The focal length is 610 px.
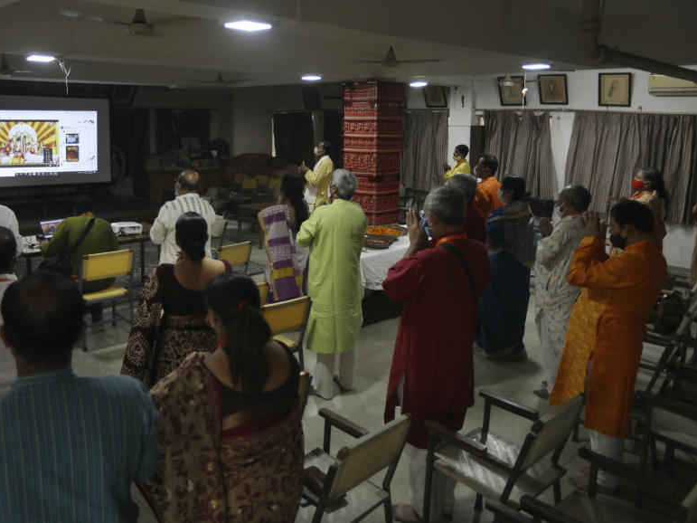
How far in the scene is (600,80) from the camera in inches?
336

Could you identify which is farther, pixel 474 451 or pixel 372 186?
pixel 372 186

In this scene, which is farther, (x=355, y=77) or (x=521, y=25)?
(x=355, y=77)

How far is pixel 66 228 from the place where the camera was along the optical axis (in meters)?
5.12

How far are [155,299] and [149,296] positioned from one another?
0.03 m

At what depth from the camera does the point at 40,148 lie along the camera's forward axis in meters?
9.83

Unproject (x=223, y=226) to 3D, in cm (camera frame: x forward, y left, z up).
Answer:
(705, 146, 41)

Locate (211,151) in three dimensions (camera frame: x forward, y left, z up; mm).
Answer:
(13734, 3119, 2506)

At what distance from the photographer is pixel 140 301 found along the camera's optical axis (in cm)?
279

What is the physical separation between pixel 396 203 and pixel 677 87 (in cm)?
377

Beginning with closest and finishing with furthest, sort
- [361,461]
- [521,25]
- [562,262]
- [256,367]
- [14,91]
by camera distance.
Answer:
[256,367] → [361,461] → [562,262] → [521,25] → [14,91]

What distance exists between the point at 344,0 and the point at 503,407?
2.30m

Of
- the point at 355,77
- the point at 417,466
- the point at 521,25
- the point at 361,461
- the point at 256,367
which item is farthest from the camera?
the point at 355,77

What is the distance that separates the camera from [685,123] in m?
7.91

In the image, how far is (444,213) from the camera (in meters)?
2.71

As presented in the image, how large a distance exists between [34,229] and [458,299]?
28.7 ft

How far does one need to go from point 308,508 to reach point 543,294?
86.1 inches

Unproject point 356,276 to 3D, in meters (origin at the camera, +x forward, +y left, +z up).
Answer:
(4.16, -0.05, -0.10)

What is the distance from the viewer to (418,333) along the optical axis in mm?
2734

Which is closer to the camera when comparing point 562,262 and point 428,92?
point 562,262

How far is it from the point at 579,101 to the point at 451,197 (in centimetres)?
708

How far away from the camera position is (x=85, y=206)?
5218mm

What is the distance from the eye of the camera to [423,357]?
108 inches
